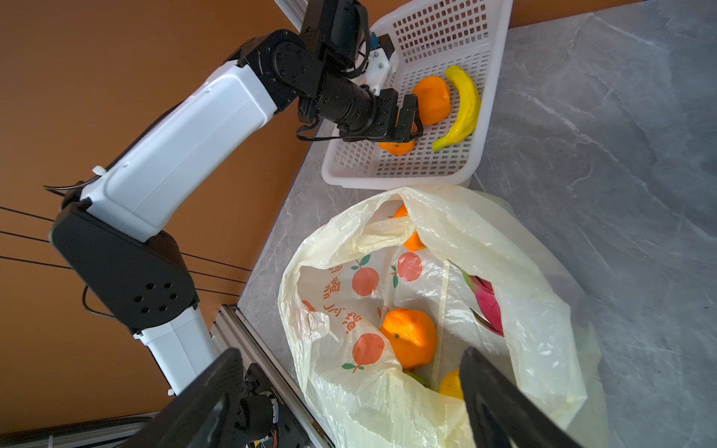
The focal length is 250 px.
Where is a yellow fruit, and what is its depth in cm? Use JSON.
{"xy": [461, 129], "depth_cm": 40.5}
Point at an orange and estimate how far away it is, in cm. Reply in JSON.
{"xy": [407, 329], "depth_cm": 32.7}
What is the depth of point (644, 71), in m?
0.315
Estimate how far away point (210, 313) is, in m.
0.674
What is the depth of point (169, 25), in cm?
48.4
